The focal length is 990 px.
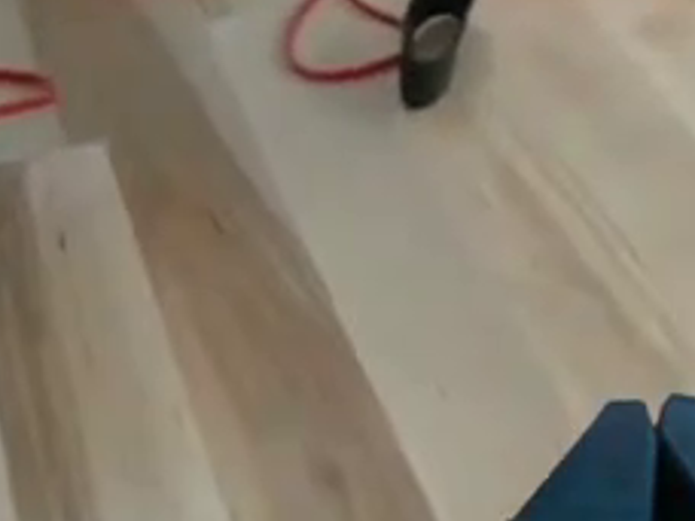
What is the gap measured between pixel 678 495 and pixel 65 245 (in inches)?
9.98

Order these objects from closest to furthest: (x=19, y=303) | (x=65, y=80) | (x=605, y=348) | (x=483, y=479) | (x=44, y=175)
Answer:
(x=483, y=479) → (x=605, y=348) → (x=19, y=303) → (x=44, y=175) → (x=65, y=80)

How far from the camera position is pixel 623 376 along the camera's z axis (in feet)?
0.846

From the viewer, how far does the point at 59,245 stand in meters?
0.307

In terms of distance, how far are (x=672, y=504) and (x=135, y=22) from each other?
1.084 feet

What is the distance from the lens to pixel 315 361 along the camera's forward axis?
10.69 inches

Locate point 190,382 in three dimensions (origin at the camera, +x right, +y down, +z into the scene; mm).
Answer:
(-39, 32, 271)

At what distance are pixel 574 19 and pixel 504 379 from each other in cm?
16.4

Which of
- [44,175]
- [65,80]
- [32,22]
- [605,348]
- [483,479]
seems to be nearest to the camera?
[483,479]

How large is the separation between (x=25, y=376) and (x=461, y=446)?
11.4 centimetres

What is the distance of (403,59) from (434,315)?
9.9cm

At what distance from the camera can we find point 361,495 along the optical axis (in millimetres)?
244

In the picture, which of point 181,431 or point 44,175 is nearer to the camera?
point 181,431

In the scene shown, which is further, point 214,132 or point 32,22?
point 32,22

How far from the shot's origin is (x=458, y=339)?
0.890 ft

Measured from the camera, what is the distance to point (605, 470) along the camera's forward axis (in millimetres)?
80

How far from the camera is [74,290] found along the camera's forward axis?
296 mm

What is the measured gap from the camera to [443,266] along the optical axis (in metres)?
0.289

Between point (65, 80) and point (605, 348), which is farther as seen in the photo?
point (65, 80)

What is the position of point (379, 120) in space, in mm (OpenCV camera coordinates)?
(12, -46, 332)

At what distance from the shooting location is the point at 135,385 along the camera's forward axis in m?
0.272

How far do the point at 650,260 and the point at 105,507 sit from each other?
0.160 metres

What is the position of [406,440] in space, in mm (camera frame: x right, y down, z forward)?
(16, 45, 253)
